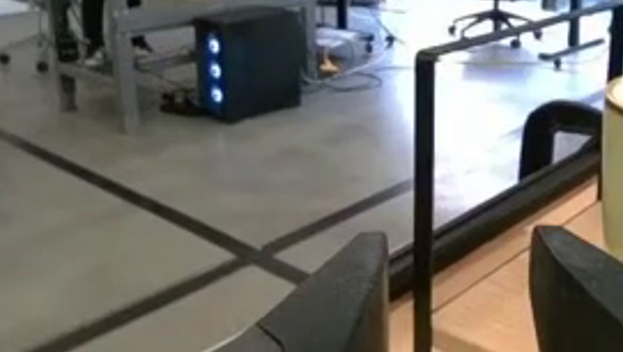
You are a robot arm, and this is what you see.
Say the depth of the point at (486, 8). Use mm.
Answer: Close to 5193 mm.
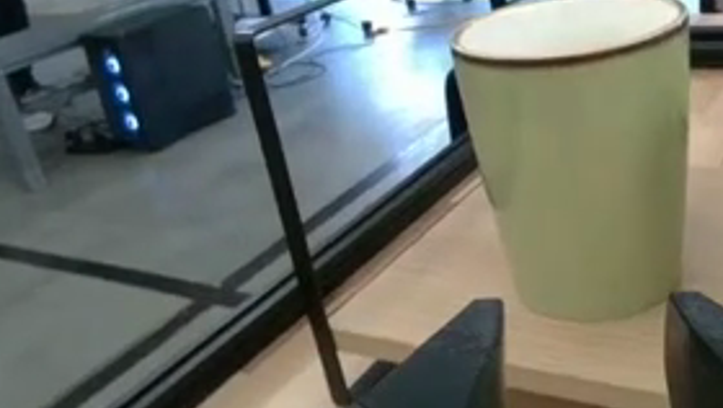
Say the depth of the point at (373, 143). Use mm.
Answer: Close to 3113 mm.
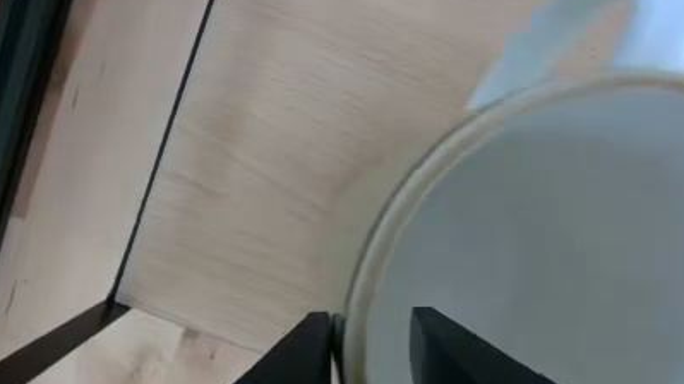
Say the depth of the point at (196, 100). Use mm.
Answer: Close to 211 mm.
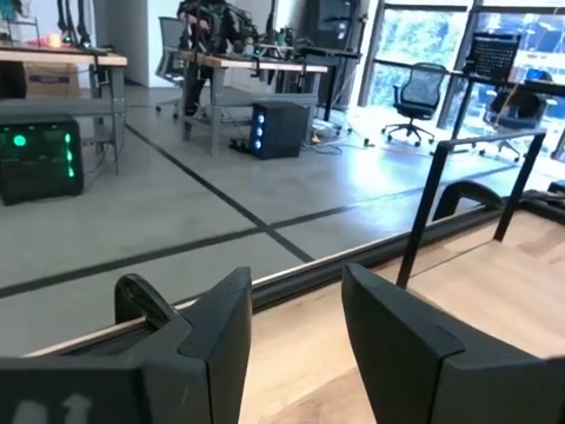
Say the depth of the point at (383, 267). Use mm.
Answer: Close to 465 mm.
